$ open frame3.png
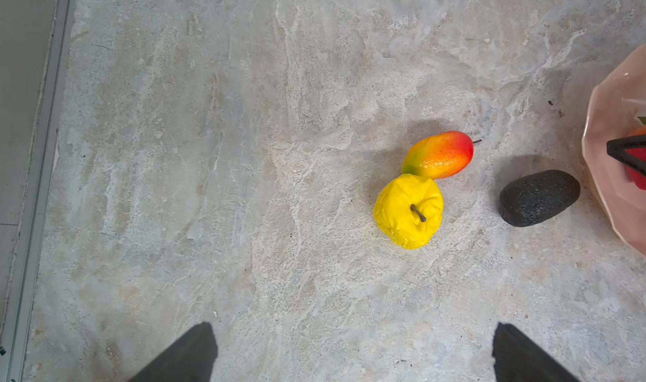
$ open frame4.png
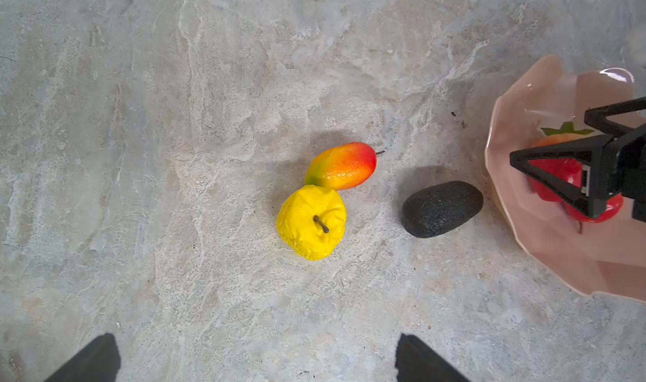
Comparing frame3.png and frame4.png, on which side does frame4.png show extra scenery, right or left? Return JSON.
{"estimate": "right"}
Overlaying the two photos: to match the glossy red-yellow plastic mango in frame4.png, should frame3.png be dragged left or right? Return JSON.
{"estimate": "left"}
